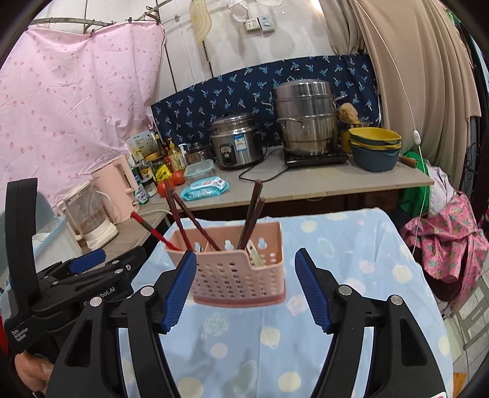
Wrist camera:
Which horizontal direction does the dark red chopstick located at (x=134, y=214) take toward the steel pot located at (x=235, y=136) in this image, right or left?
Right.
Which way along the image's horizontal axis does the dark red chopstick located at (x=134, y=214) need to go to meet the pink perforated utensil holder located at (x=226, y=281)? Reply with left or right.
Right.
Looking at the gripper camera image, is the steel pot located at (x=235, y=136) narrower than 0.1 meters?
No.
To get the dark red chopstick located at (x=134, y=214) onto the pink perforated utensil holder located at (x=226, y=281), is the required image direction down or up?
Down.
